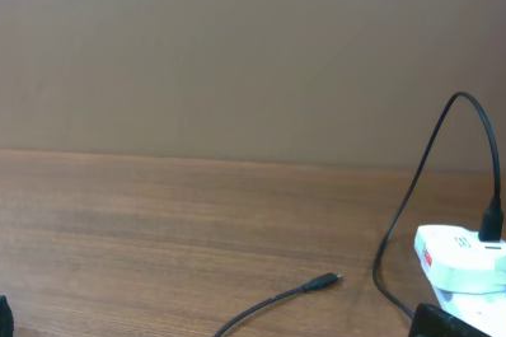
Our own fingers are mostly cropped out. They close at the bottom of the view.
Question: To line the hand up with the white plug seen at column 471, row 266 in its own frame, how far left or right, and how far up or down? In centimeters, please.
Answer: 19.7 cm right, 12.4 cm down

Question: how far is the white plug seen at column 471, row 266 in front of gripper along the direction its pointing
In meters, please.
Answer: ~0.183 m

